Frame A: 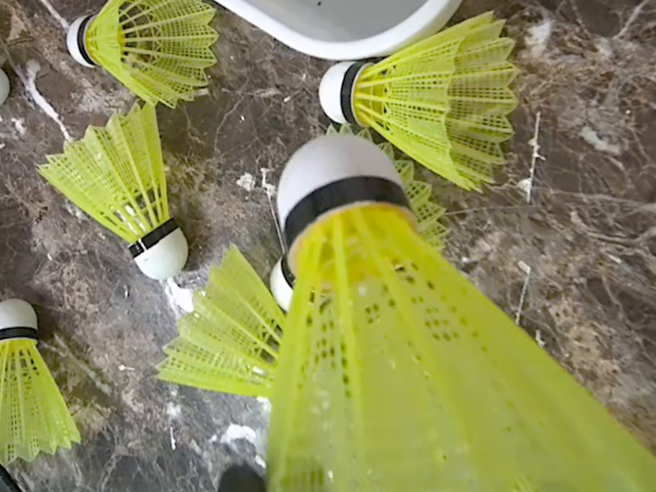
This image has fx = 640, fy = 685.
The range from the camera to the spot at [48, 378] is 35 cm.
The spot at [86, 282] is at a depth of 35 cm.
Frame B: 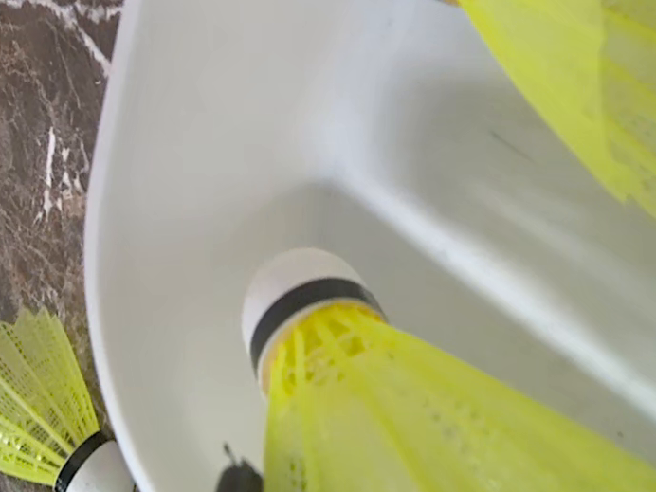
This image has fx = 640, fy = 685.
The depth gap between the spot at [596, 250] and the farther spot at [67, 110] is 14 cm.
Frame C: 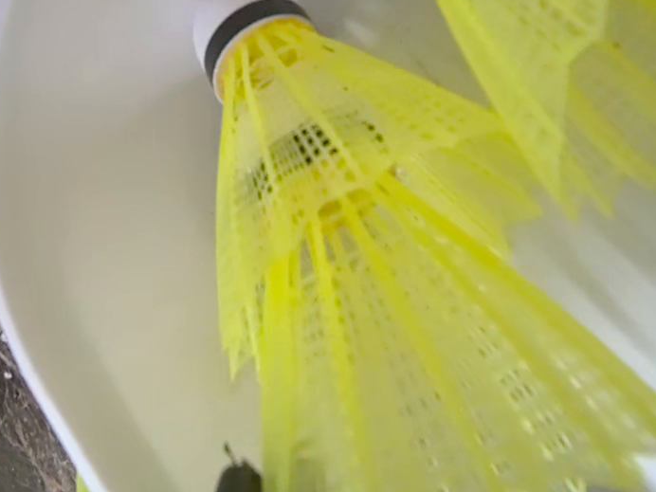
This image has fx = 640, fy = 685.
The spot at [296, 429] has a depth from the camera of 9 cm.
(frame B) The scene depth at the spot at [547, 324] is 14 cm.
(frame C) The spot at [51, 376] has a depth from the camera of 13 cm.
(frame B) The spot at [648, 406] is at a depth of 13 cm.
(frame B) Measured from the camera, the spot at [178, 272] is 15 cm away.
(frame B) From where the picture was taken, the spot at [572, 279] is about 14 cm away.
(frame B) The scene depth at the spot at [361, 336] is 11 cm.
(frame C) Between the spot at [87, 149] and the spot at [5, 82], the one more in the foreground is the spot at [5, 82].
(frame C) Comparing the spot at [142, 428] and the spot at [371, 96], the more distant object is the spot at [142, 428].
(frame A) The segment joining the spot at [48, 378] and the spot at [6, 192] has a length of 11 cm.
